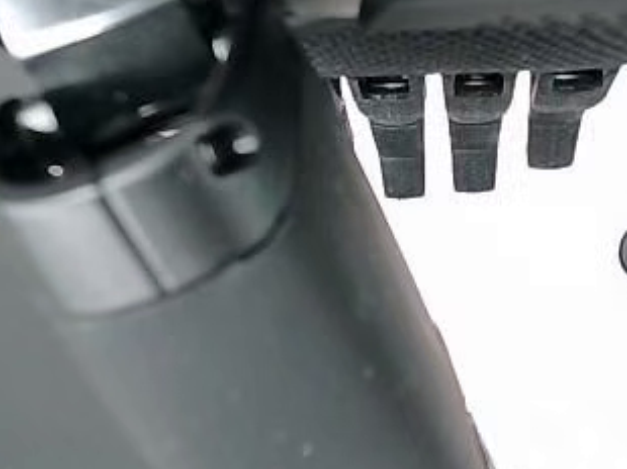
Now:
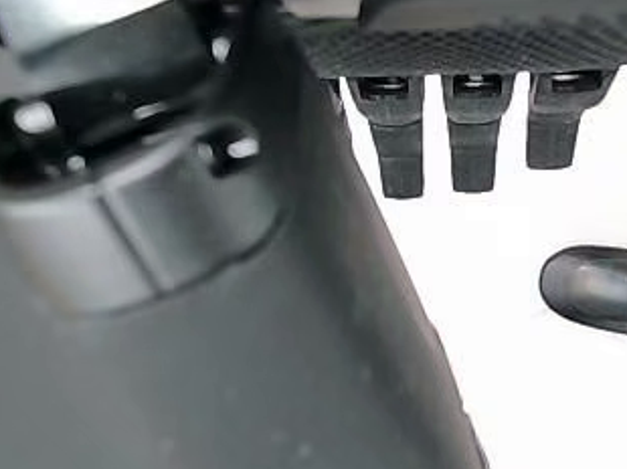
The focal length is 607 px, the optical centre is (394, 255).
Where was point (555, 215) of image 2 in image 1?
[624, 191]
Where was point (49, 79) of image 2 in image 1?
on the gripper
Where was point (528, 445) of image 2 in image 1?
out of view
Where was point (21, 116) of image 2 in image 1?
on the gripper
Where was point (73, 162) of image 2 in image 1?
on the gripper
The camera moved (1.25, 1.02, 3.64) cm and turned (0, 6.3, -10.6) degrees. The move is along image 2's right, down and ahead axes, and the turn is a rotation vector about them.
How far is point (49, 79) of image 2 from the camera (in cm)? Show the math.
In image 1: it moves with the camera, so can't triangulate
Depth by eye ≈ 5.4 cm
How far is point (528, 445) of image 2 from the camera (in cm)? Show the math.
In image 1: out of view, so can't triangulate
Depth by eye ≈ 50.1 cm
